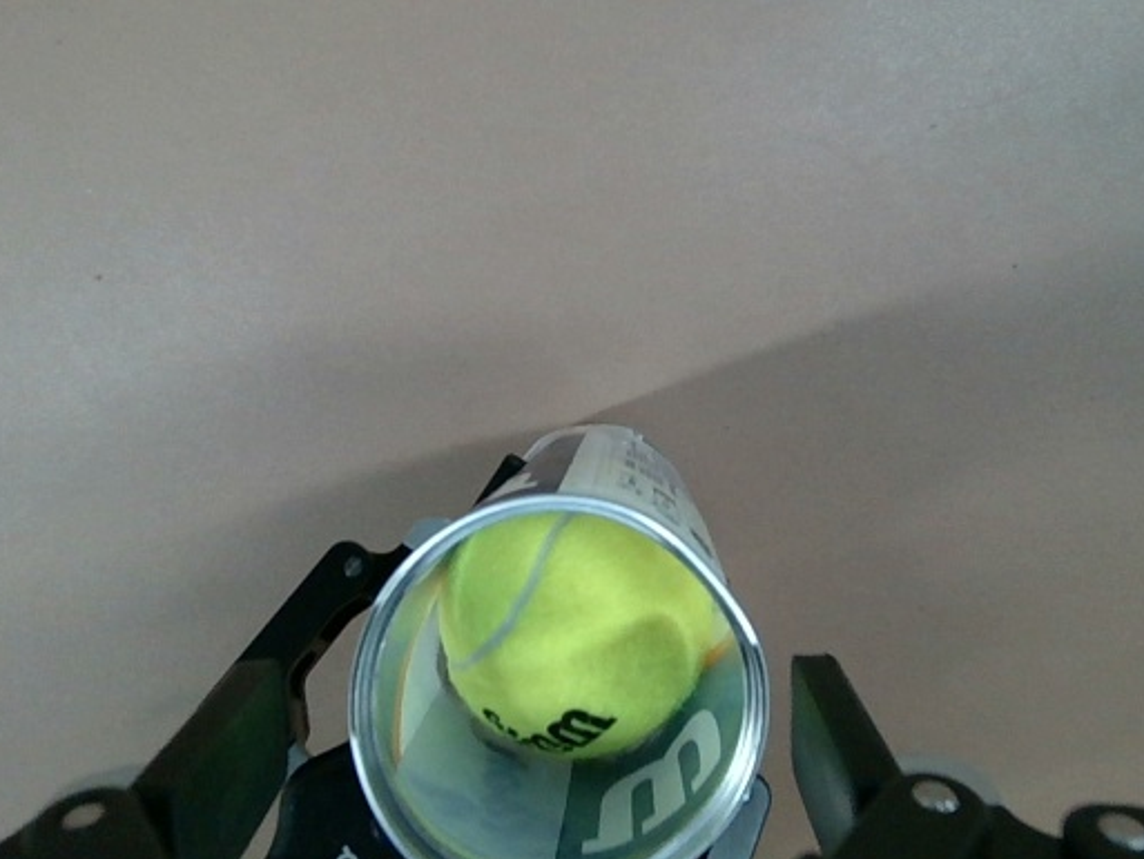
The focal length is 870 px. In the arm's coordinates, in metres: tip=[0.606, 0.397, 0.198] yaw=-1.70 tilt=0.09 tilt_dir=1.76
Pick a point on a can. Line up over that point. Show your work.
Can: pixel (480, 813)
Where the gripper would land: (554, 617)
Offset right in the image ≈ -0.017 m
Offset up in the image ≈ -0.043 m
Image right, in the arm's axes = (cos(yaw), sin(yaw)) = (cos(-1.70), sin(-1.70)) = (-0.129, -0.992)
Image up, in the arm's axes = (-sin(yaw), cos(yaw)) = (0.992, -0.129)
Move = offset right × image right + offset up × image up = -0.017 × (-0.129, -0.992) + (-0.043) × (0.992, -0.129) = (-0.040, 0.022) m
New position = tip + move = (0.606, 0.397) + (-0.040, 0.022) = (0.566, 0.419) m
Distance to move = √((-0.040)² + 0.022²) = 0.046 m
Already lined up (within 0.02 m)? 0.046 ≥ 0.02, so no
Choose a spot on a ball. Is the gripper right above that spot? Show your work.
Ball: pixel (578, 632)
Where the gripper would land: (554, 617)
Offset right in the image ≈ 0.006 m
Offset up in the image ≈ -0.004 m
Image right, in the arm's axes = (cos(yaw), sin(yaw)) = (cos(-1.70), sin(-1.70)) = (-0.129, -0.992)
Image up, in the arm's axes = (-sin(yaw), cos(yaw)) = (0.992, -0.129)
Move = offset right × image right + offset up × image up = 0.006 × (-0.129, -0.992) + (-0.004) × (0.992, -0.129) = (-0.005, -0.005) m
New position = tip + move = (0.606, 0.397) + (-0.005, -0.005) = (0.601, 0.392) m
Distance to move = √((-0.005)² + (-0.005)²) = 0.007 m
Lined up (within 0.02 m)? 0.007 < 0.02, so yes
